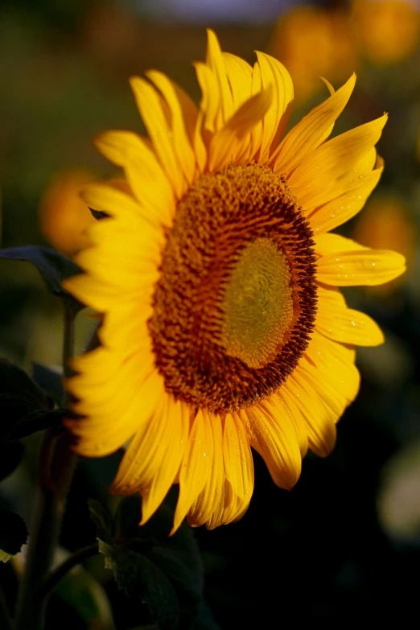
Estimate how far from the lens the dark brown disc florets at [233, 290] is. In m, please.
0.476
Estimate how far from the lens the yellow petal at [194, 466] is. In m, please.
0.475
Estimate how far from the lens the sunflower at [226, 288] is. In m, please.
0.474
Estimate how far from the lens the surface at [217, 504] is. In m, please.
0.482
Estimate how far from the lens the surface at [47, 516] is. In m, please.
0.522
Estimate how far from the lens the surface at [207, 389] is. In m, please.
0.484
